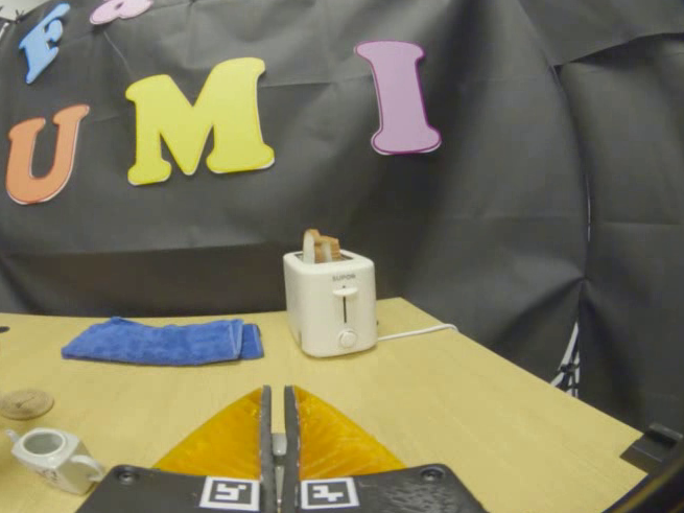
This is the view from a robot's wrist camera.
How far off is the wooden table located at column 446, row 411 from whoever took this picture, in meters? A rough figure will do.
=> Around 0.36 meters
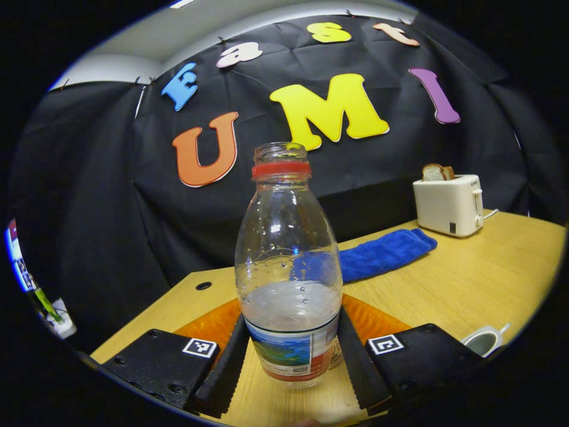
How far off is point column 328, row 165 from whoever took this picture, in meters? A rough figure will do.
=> Around 0.51 meters
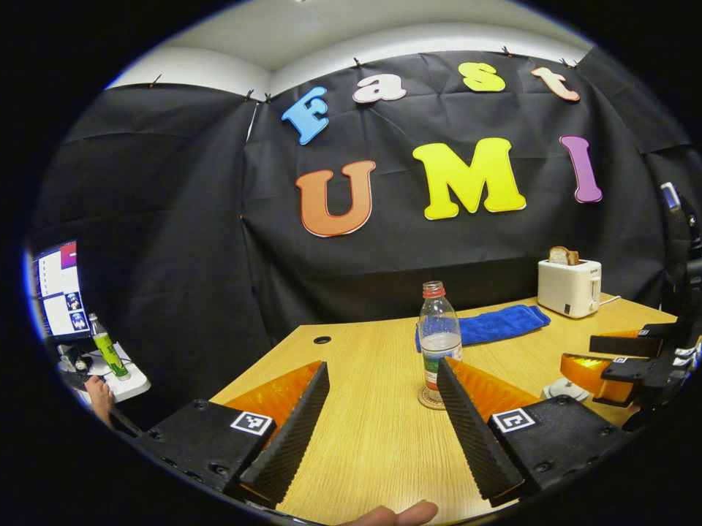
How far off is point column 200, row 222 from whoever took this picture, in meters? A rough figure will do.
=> Around 0.67 meters
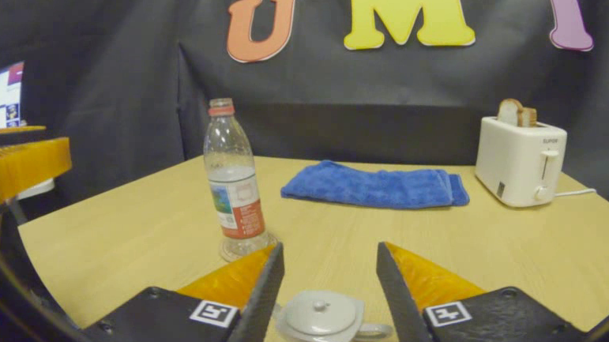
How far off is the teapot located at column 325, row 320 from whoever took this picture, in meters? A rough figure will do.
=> Around 0.16 meters
